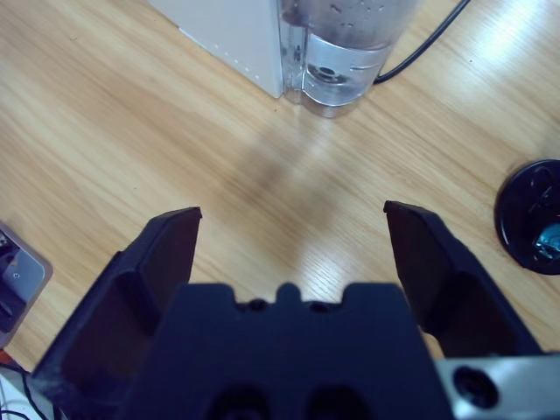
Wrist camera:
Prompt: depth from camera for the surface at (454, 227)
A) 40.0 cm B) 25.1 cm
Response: B)

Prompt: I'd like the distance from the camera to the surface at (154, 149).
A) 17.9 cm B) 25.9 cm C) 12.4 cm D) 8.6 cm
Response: B)

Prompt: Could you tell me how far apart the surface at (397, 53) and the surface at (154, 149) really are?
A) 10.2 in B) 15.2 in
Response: A)

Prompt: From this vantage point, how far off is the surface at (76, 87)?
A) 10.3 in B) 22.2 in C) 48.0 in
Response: A)

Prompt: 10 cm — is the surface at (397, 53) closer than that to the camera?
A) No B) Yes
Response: A)

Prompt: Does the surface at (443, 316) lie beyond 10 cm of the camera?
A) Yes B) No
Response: B)

